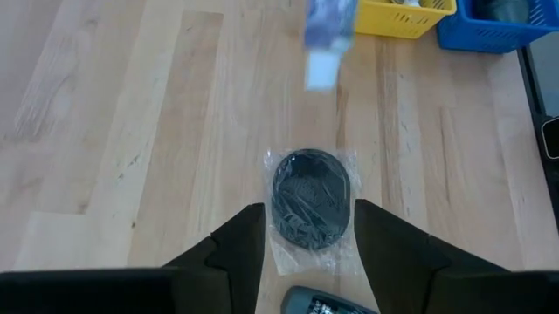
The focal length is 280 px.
- Would the fingertips go beyond being level with the blue basket at (x=468, y=34) if the gripper moved 20 in the way it points? Reply YES or NO.
= YES
- To bring the blue basket at (x=468, y=34) into line with the stationary gripper, toward which side of the picture should it be moved?
= left
- relative to the camera, is the blue basket at (x=468, y=34) farther or closer than the toothpaste tube at (x=330, y=13)?
= farther
- Across the image, toward the toothpaste tube at (x=330, y=13), which way does the blue basket at (x=468, y=34) need to go? Left or right?
= left
